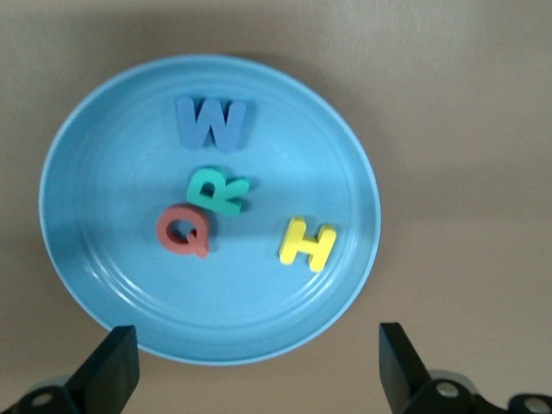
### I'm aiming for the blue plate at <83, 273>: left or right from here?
Left for the blue plate at <83, 273>.

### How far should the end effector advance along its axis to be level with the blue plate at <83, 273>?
90 millimeters along the approach axis.

